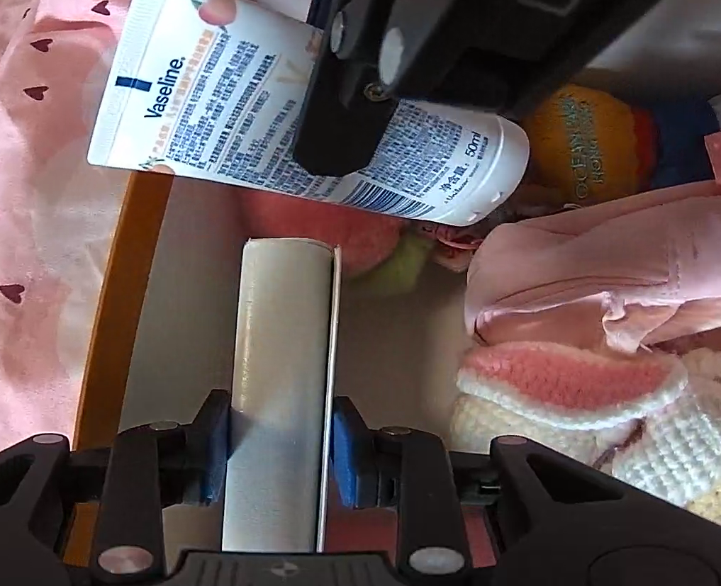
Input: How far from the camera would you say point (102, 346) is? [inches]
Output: 5.0 in.
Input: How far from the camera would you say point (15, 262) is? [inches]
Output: 9.2 in.
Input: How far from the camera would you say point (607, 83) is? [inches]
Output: 7.0 in.
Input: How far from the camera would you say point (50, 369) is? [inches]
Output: 9.1 in.
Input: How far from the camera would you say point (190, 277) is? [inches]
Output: 6.4 in.
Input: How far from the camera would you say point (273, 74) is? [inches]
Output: 4.1 in.
